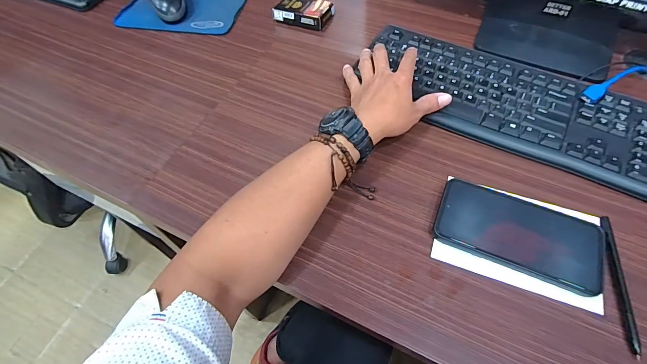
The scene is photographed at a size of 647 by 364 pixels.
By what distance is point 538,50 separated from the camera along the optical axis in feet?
1.66

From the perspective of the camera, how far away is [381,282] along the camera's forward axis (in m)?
0.34

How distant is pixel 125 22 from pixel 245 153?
1.259ft

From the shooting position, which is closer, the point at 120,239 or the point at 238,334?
the point at 238,334

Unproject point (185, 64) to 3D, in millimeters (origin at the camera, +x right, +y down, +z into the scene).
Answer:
(-221, -187, 529)

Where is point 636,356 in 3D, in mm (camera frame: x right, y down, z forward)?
(278, 155, 294)

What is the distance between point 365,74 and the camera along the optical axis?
438mm

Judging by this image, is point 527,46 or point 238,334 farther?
point 238,334

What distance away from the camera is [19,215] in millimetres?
1207

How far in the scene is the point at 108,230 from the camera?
1105 millimetres

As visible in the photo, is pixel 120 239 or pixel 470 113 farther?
pixel 120 239

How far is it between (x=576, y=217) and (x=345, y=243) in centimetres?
25.6

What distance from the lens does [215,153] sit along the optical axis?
43.5 cm

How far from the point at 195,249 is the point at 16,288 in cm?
130.3

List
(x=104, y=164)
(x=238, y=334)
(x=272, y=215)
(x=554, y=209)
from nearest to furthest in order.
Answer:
1. (x=272, y=215)
2. (x=554, y=209)
3. (x=104, y=164)
4. (x=238, y=334)

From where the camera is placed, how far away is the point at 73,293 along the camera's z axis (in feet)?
3.67

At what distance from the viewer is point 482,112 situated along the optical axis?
430 mm

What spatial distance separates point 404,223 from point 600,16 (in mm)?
512

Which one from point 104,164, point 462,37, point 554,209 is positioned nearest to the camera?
point 554,209

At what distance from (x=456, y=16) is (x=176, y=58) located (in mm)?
486

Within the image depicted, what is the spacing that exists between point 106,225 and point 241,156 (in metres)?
0.93

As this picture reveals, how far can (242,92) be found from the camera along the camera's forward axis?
1.610ft

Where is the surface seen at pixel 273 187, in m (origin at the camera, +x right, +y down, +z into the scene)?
(-0.049, 0.006, 0.323)
